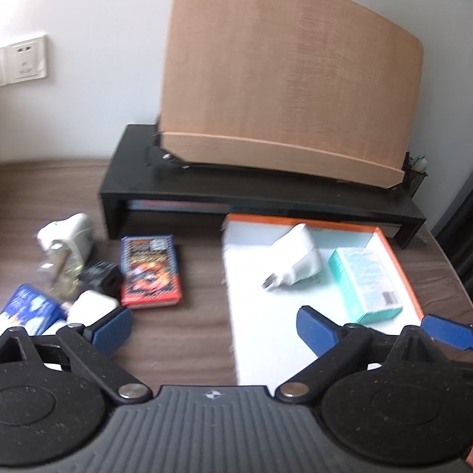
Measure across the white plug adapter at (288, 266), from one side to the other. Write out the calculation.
Actual size ≈ 5.3 cm
Edges: (278, 239), (295, 283)
Size in the image = √((295 - 278)² + (283 - 239)²) = 47 px
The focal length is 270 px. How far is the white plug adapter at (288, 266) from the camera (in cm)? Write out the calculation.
Depth = focal length × actual size / size in the image = 270 × 5.3 / 47 = 30.4 cm
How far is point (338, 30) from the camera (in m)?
0.246
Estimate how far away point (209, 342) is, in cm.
26.0
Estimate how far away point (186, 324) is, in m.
0.270
